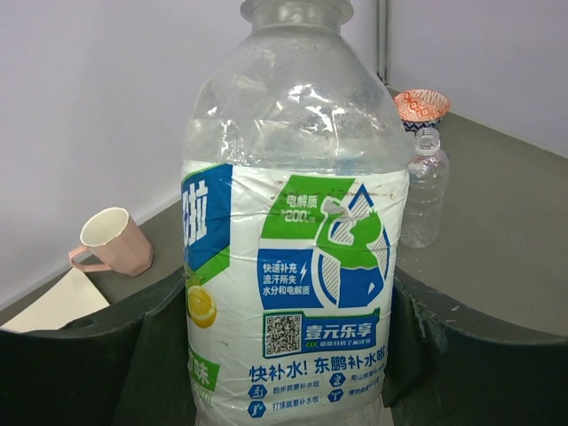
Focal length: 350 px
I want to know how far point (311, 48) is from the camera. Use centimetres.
9.2

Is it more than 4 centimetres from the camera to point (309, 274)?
Yes

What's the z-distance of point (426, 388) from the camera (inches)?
3.1

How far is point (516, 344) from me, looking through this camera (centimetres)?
4.6

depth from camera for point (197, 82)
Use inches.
26.6

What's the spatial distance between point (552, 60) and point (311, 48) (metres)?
0.726

